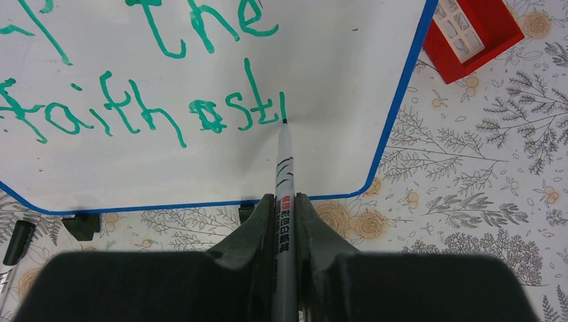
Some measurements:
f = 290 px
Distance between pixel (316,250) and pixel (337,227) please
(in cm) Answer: Around 22.1 cm
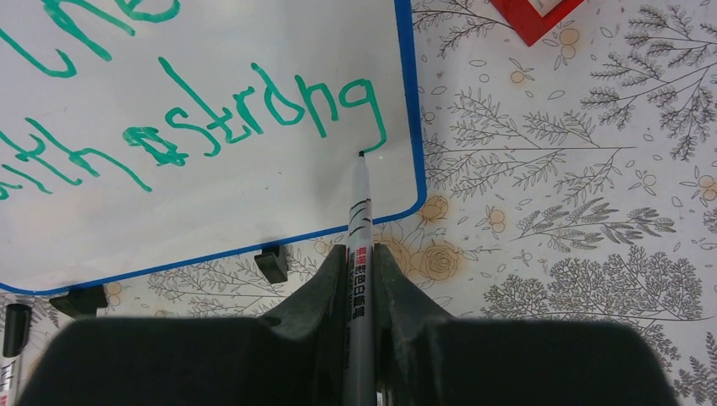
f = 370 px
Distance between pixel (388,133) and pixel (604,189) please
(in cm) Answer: Around 17.4 cm
